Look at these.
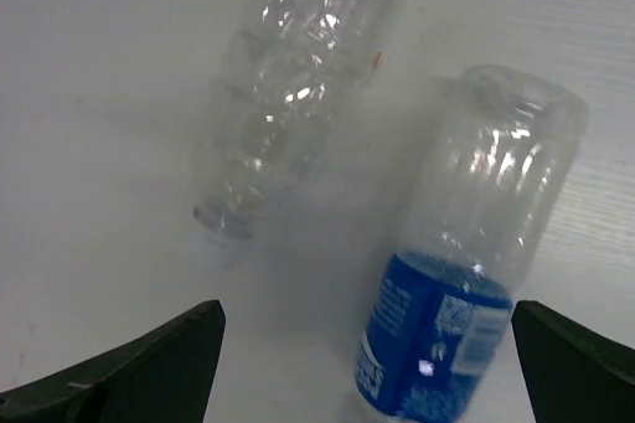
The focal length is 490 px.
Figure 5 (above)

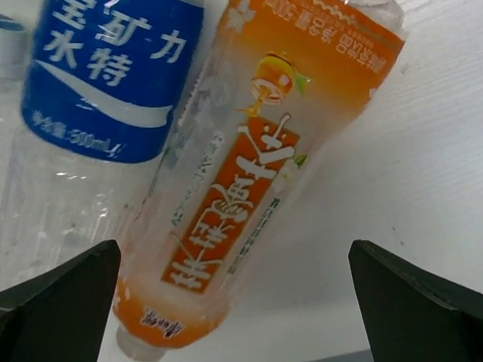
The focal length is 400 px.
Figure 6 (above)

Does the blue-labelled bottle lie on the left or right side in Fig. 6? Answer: Left.
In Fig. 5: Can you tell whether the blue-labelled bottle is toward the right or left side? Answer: Right.
